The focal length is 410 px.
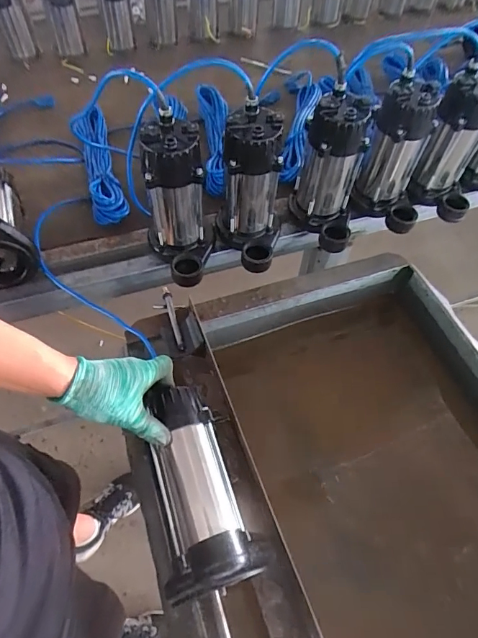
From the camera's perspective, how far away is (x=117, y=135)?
3.307ft

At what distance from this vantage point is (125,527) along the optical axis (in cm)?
124.7

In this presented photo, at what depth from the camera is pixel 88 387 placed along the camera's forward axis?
0.449 m

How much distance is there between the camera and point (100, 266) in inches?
30.61

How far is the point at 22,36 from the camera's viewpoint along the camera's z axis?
1.165 m

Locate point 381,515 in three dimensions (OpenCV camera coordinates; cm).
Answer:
(24.5, 33.6, 70.8)

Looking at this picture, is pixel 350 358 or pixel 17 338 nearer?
pixel 17 338

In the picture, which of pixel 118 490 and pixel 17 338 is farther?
pixel 118 490

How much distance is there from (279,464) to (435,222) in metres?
1.703

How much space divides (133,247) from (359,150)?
1.457 ft

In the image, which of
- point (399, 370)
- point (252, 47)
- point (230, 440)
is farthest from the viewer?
point (252, 47)

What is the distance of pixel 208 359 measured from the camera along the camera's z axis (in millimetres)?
661

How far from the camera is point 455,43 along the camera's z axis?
1298mm

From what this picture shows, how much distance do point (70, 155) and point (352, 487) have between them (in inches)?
36.04

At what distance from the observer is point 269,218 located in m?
0.773

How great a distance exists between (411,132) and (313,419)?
0.538 m

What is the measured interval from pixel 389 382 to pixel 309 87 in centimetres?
78.0

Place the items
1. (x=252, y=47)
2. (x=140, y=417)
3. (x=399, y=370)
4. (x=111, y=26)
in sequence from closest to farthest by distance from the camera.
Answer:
(x=140, y=417) → (x=399, y=370) → (x=111, y=26) → (x=252, y=47)

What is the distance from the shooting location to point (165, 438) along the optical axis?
0.489 m

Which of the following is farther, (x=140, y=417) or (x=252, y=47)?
(x=252, y=47)

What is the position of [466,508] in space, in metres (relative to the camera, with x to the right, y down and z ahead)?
(0.372, 0.310, 0.678)

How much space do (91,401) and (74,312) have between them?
0.795 metres

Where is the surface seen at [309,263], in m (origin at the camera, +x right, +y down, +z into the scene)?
(0.171, -0.136, 1.006)
